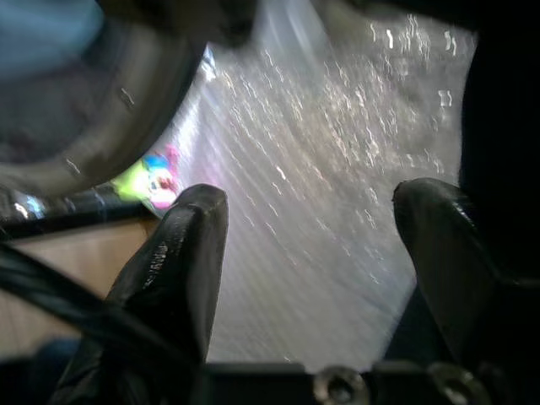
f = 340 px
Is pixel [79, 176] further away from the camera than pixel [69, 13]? Yes.
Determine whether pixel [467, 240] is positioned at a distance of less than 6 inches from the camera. Yes.
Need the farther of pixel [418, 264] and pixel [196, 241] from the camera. pixel [418, 264]
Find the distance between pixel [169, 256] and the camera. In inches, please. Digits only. 2.6
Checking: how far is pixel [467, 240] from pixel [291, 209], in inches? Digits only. 3.8
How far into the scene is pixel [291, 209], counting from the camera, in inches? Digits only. 6.3
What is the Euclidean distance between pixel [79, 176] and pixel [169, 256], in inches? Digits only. 8.8
